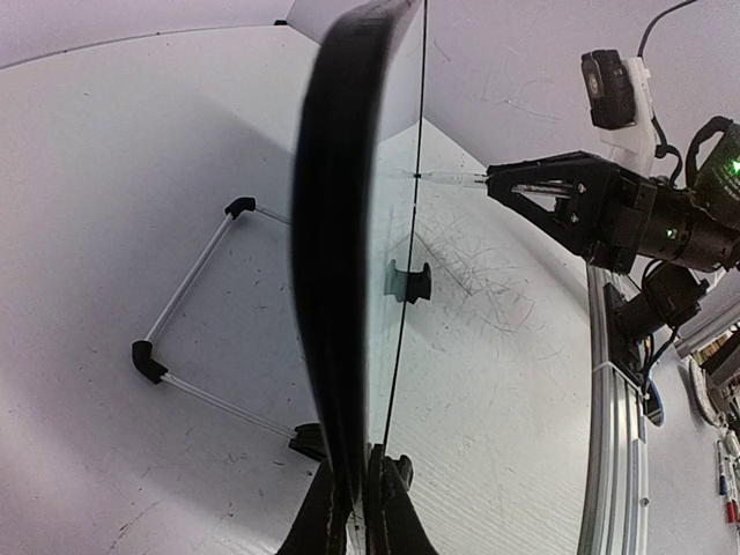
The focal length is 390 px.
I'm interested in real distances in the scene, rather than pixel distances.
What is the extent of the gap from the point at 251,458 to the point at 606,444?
0.358 metres

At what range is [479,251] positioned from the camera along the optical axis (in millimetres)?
446

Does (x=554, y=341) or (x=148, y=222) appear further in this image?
(x=554, y=341)

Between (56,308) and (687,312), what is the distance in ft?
2.127

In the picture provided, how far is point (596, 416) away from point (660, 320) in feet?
0.672

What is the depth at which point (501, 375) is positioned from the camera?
33.3 cm

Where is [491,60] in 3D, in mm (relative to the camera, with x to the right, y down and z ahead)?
(224, -357, 581)

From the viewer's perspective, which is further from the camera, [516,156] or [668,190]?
[516,156]

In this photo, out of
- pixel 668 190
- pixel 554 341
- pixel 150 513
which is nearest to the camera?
pixel 150 513

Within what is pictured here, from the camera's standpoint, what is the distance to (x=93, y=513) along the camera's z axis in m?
0.130

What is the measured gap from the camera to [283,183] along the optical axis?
1.136 ft

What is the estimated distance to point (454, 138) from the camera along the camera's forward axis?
2.222 ft

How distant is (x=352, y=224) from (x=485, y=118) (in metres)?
0.681

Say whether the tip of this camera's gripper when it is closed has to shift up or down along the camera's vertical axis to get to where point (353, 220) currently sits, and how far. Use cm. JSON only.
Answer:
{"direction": "up", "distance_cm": 5.8}

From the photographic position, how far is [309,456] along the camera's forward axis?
0.206 m

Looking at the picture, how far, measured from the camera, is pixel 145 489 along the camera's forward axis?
15.2 cm

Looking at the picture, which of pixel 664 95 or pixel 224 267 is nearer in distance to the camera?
pixel 224 267

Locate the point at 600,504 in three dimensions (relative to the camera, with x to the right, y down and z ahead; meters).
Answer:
(0.227, 0.221, 0.278)

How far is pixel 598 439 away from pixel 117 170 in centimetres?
51.7

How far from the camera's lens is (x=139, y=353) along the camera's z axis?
18.8 centimetres

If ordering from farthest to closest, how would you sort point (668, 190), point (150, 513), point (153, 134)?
point (153, 134) → point (668, 190) → point (150, 513)

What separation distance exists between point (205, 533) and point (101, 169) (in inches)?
10.18

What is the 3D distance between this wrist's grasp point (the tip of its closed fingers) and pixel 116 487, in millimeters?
139

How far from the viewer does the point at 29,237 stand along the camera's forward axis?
0.190 metres

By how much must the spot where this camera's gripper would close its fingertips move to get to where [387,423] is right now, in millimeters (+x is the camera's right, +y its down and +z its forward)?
(18, 50, 153)

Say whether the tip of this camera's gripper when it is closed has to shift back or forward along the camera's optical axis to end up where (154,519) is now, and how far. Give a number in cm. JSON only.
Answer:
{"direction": "forward", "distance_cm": 5.1}

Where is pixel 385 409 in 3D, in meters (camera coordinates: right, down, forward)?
(0.017, 0.094, 0.253)
